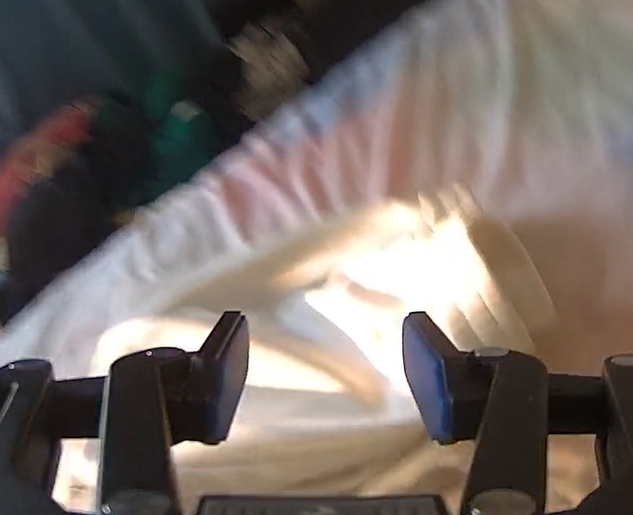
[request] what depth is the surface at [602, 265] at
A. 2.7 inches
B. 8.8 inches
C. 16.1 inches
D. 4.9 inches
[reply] C.
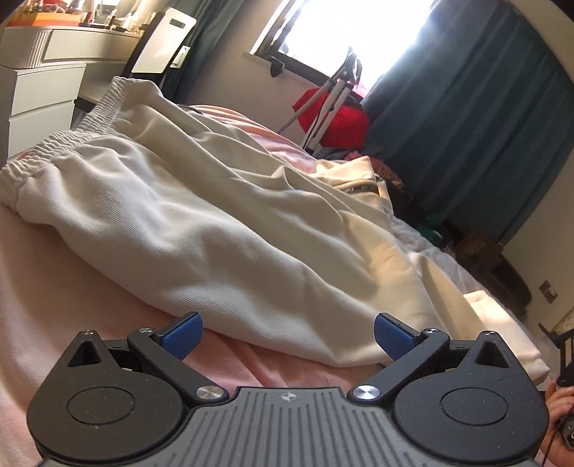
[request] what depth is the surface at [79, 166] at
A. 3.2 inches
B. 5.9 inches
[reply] B.
